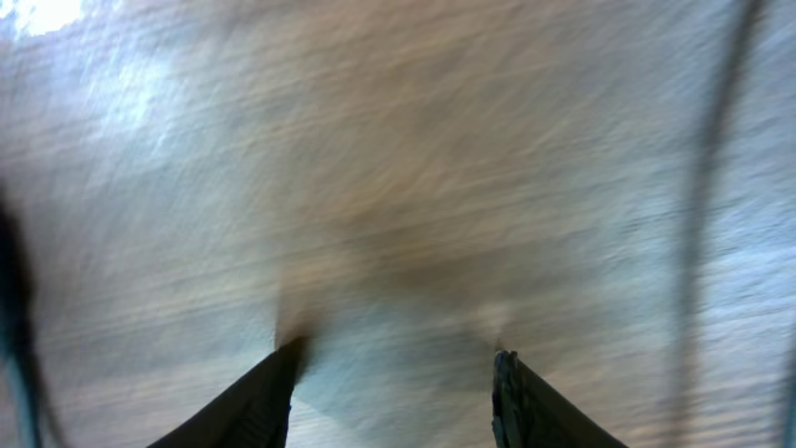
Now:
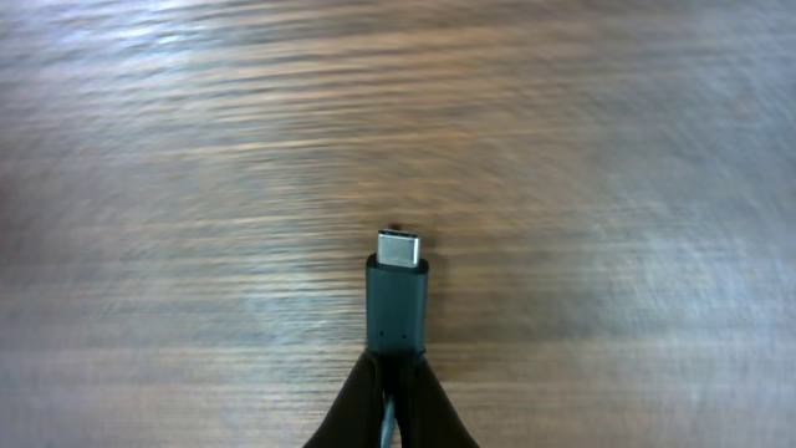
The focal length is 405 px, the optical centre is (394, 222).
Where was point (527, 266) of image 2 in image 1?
[388, 246]
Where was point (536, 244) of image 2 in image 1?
[388, 222]
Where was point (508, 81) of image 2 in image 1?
[305, 75]
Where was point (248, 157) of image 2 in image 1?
[102, 192]
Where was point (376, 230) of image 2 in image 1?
moved
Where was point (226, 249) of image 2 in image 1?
[110, 282]
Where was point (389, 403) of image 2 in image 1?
on the gripper
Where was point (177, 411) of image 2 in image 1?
out of view
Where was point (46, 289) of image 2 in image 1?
out of view
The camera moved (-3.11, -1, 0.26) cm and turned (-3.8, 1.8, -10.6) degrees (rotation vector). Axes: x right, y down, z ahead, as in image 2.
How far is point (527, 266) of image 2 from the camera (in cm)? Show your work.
In image 1: (388, 246)
Lens distortion: small
Corrected for the turn = (388, 246) rotated by (3.8, -1.8, 10.6) degrees = (374, 217)
Disparity in x = 374 − 527 = -153 px
Pixels from centre = 374 − 394 = -20 px
Depth = (focal length × move right − pixels from centre × move ahead) ÷ disparity = (405 × (-3.11) − (-20) × 0.26) ÷ (-153) = (-1259.55 − (-5.2)) ÷ (-153) = -1254.35 ÷ (-153) = 8.2 cm
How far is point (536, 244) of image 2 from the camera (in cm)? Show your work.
In image 1: (388, 222)
Lens distortion: small
Corrected for the turn = (388, 222) rotated by (3.8, -1.8, 10.6) degrees = (378, 193)
Disparity in x = 378 − 536 = -158 px
Pixels from centre = 378 − 394 = -16 px
Depth = (focal length × move right − pixels from centre × move ahead) ÷ disparity = (405 × (-3.11) − (-16) × 0.26) ÷ (-158) = (-1259.55 − (-4.16)) ÷ (-158) = -1255.39 ÷ (-158) = 7.9 cm
